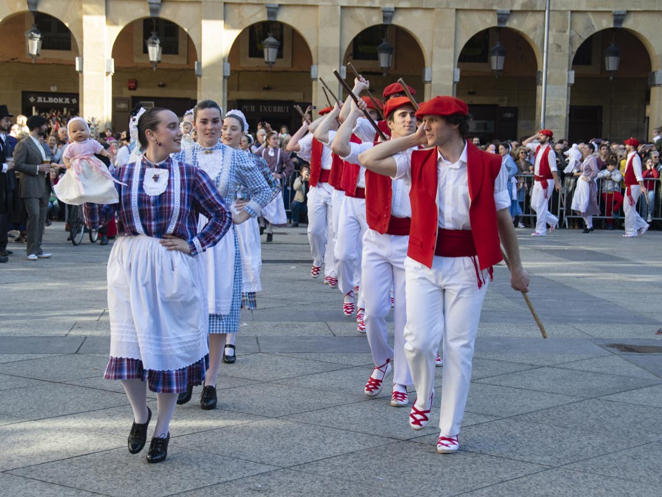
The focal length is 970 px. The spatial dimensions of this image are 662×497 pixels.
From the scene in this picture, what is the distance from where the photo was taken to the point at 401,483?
4.78m

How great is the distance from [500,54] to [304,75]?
26.5ft

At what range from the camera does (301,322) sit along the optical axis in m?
9.25

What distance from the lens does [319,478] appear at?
4804 millimetres

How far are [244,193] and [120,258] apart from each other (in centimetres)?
185

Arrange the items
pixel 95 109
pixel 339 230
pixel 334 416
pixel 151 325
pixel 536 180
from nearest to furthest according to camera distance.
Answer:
pixel 151 325 < pixel 334 416 < pixel 339 230 < pixel 536 180 < pixel 95 109

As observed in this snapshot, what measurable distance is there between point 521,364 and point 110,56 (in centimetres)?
2528

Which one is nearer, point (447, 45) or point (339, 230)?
point (339, 230)

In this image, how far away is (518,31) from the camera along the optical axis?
31.0 metres

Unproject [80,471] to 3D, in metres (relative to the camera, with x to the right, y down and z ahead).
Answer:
(-1.26, 1.12, 4.85)

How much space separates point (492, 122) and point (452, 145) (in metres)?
30.9

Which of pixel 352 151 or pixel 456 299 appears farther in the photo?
pixel 352 151

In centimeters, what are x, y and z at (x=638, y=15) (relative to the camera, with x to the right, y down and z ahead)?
(972, -735, 3065)

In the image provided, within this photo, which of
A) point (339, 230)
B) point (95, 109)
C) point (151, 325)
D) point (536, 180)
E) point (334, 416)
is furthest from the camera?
point (95, 109)

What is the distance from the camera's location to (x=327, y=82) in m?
29.5

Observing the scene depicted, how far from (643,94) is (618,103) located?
0.95 meters

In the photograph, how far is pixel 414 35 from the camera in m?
30.6

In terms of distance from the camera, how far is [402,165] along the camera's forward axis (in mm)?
5586

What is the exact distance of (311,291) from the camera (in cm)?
1153

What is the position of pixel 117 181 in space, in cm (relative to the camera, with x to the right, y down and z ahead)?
(-110, -34, 496)

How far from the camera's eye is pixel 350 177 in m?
8.39

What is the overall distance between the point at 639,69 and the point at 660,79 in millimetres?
4692

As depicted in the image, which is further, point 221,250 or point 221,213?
point 221,250
